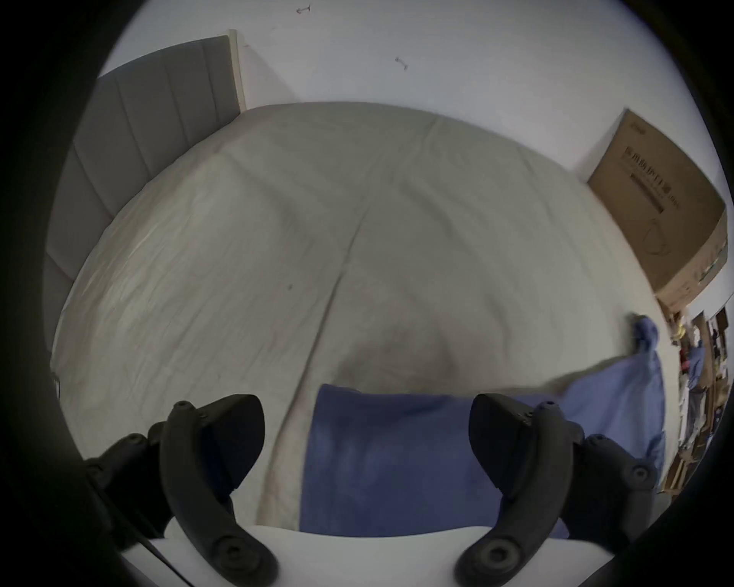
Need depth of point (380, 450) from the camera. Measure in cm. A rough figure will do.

12

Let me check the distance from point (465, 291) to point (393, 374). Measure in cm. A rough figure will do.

10

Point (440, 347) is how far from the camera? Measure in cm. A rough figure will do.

15

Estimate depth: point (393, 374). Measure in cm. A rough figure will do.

14

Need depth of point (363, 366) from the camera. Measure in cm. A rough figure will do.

14

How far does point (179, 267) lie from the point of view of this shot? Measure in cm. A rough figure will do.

17

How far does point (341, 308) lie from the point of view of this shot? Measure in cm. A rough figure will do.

16

